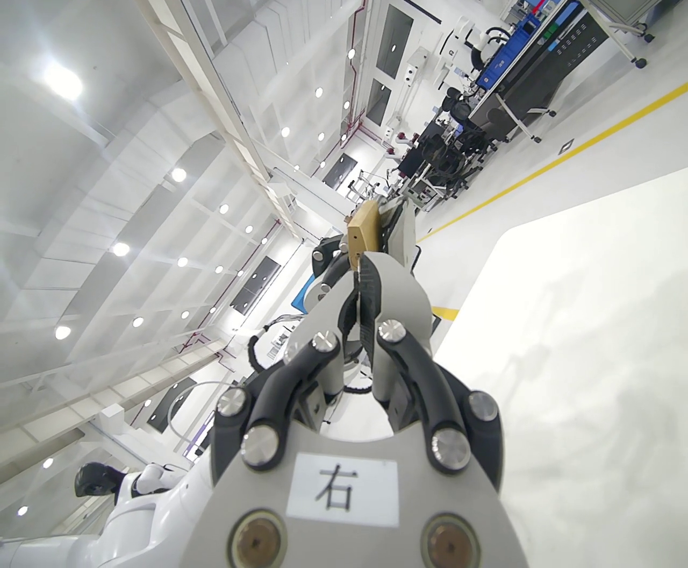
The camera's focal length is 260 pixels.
Work out how far the point at (283, 254) is from the point at (145, 226). [cm] A rough figure will do. Say it as you would aloud.
=> three hundred seventeen centimetres
Depth of the point at (283, 254) from the viewer? [cm] A rough figure will do. Say it as you would aloud.
=> six hundred twenty-nine centimetres
Let me check the distance from the point at (128, 104) to the point at (276, 288). [cm] A rough figure will do. Say it as you would aloud.
=> four hundred twenty-nine centimetres
